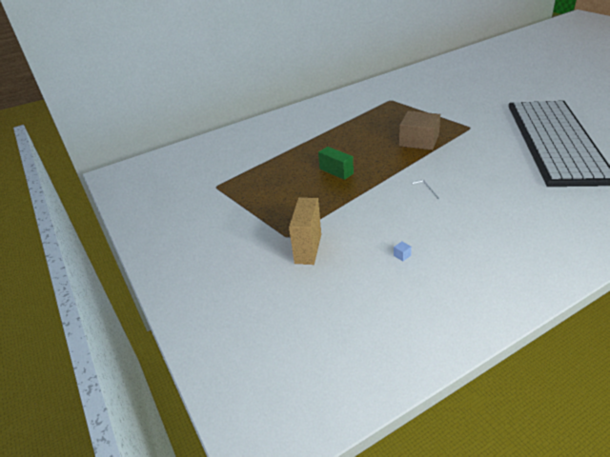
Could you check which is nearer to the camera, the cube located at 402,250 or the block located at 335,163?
cube
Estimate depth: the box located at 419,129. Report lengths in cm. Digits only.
108.6
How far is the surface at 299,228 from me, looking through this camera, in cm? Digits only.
79.8
